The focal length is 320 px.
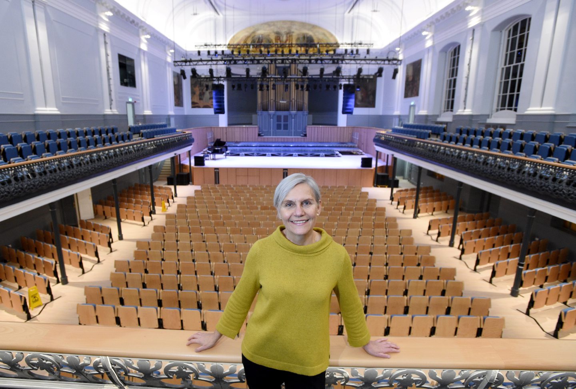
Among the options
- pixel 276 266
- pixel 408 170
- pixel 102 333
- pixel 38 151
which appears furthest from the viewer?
pixel 408 170

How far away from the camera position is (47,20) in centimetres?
1135

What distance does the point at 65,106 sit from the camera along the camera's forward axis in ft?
40.9

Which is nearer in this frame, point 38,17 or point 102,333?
point 102,333

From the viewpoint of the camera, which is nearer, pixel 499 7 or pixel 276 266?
pixel 276 266

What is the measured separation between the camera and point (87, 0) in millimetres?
13336

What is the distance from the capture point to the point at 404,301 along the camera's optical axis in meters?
6.18

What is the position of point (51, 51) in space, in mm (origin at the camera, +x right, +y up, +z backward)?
(-8534, 5174, -11680)

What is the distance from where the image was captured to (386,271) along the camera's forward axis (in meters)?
7.53

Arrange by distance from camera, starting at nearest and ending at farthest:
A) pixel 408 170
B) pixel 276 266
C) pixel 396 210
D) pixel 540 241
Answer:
pixel 276 266, pixel 540 241, pixel 396 210, pixel 408 170

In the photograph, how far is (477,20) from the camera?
45.2ft

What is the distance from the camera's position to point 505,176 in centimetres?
814

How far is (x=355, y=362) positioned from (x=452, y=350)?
1.50 feet

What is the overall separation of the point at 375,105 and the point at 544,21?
15.7 metres

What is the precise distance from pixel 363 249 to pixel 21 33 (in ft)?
41.5

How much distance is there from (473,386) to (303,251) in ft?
3.53

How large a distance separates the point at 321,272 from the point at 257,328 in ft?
1.18

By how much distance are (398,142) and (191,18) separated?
17699 mm

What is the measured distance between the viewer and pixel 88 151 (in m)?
9.09

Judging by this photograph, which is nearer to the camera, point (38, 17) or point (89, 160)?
point (89, 160)

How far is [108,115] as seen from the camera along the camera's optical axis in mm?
15156

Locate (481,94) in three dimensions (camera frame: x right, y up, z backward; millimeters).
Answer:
(8259, 4271, -13805)

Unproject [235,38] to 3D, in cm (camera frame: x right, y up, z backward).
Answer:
(-422, 1242, -2573)
